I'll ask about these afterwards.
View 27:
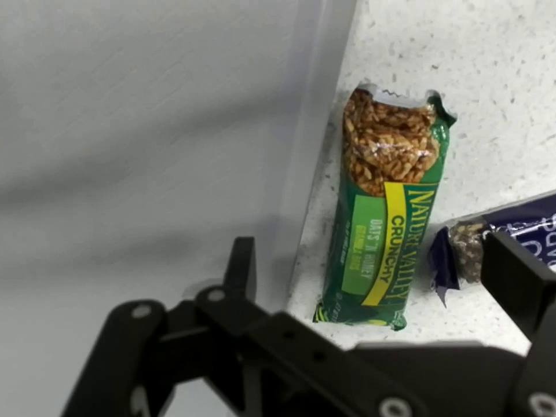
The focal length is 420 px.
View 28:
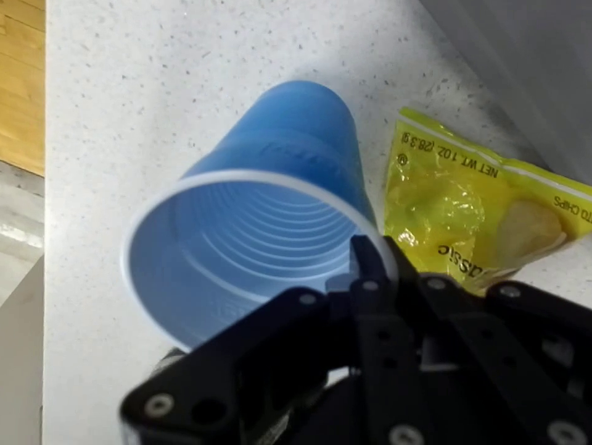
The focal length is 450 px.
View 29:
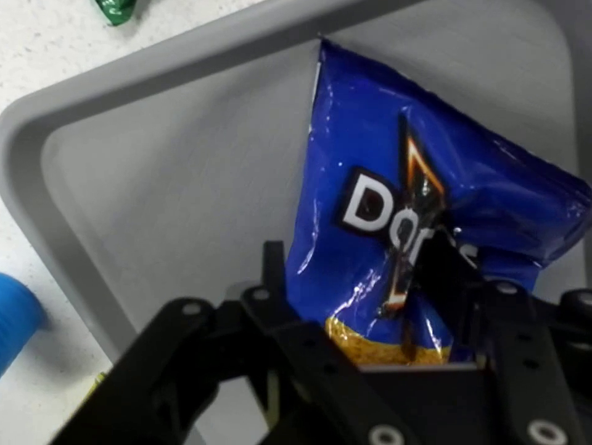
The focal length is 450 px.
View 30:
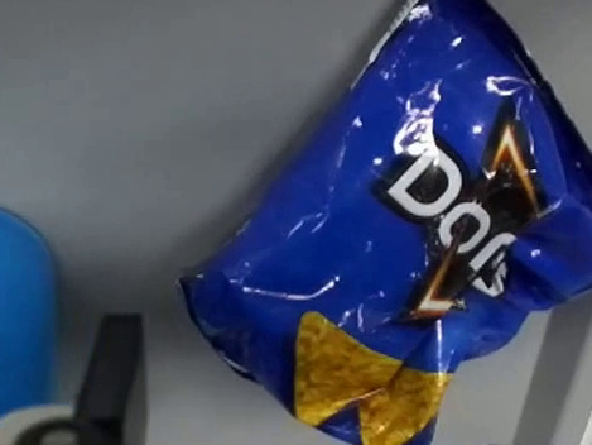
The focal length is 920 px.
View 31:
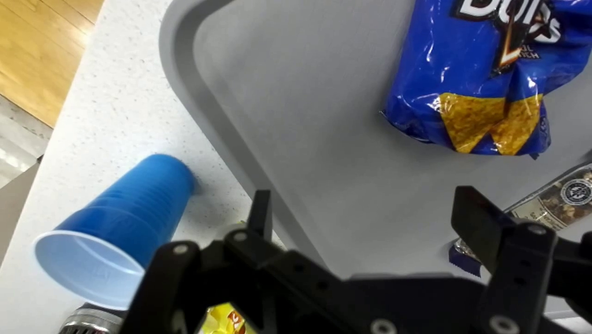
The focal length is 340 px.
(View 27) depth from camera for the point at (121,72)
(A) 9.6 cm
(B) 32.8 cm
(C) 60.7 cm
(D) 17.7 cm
(D)

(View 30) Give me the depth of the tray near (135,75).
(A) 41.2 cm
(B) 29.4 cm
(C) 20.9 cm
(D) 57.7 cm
(B)

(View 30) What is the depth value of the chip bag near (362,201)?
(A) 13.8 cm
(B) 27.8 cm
(B)

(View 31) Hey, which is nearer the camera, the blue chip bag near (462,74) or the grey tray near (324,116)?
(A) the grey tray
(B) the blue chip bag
(B)

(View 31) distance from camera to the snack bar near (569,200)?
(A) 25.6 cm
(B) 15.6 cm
(A)

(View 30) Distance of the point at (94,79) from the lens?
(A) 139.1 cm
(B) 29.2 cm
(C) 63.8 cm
(B)

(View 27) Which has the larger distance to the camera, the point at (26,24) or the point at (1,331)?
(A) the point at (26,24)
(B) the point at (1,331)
(B)

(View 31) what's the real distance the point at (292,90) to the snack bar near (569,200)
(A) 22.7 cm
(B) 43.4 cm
(A)

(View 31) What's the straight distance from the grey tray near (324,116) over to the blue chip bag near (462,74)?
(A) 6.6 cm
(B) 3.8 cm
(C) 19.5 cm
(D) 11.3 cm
(D)

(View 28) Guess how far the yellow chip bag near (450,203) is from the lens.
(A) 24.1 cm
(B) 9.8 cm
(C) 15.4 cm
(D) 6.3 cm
(A)

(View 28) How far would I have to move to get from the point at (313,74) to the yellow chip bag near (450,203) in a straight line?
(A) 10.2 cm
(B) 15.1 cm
(A)

